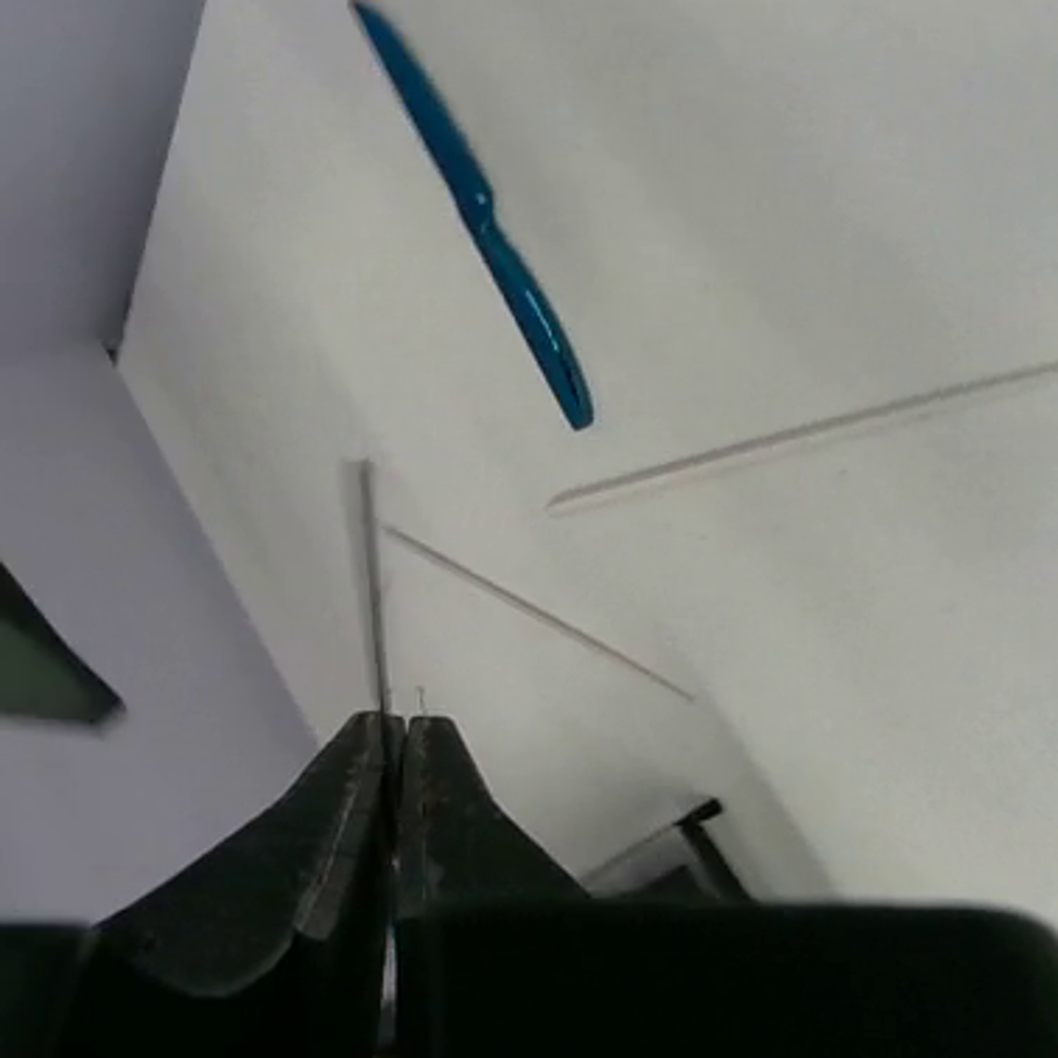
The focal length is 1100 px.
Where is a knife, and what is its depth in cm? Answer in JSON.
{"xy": [452, 155], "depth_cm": 45.5}
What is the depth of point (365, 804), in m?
0.107
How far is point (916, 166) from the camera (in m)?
0.310
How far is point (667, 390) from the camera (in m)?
0.411
